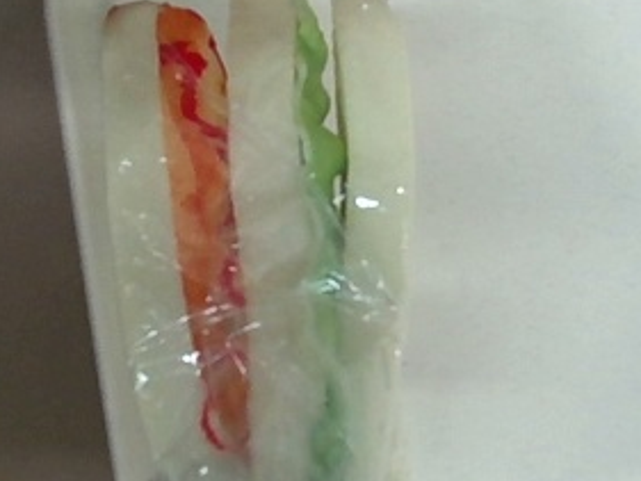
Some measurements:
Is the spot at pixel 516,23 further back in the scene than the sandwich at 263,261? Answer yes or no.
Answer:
Yes
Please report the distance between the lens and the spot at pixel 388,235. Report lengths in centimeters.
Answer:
13.8 centimeters
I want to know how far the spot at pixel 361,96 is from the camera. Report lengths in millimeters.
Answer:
144 millimeters
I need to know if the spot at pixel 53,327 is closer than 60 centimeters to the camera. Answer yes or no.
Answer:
Yes
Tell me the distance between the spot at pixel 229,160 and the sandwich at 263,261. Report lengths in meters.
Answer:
0.017 meters
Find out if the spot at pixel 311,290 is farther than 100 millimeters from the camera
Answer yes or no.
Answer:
Yes
